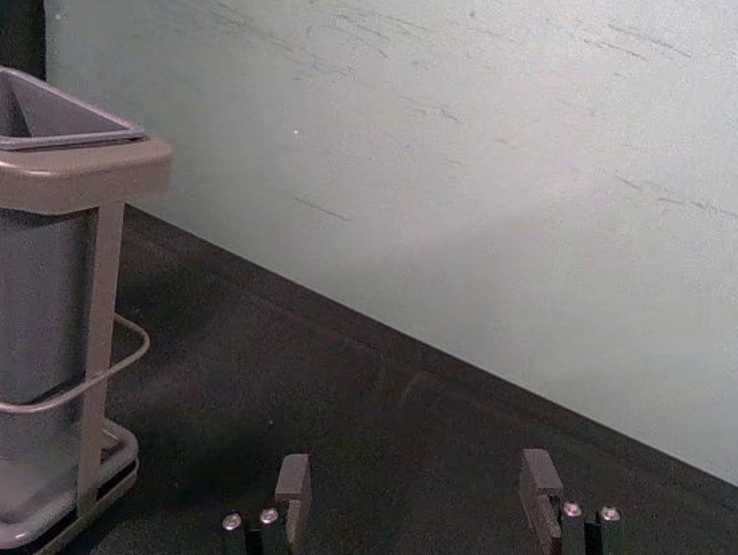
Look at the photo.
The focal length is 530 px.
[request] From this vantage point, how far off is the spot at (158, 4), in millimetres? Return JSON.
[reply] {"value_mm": 730}
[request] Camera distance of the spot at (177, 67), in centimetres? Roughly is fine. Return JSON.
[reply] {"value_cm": 75}
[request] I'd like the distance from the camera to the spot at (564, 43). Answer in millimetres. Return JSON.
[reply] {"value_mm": 586}
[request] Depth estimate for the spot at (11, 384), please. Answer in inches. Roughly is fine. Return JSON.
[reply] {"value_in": 7}
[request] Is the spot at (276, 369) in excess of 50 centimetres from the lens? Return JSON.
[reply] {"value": false}
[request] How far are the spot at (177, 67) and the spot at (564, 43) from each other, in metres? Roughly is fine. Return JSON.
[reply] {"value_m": 0.52}
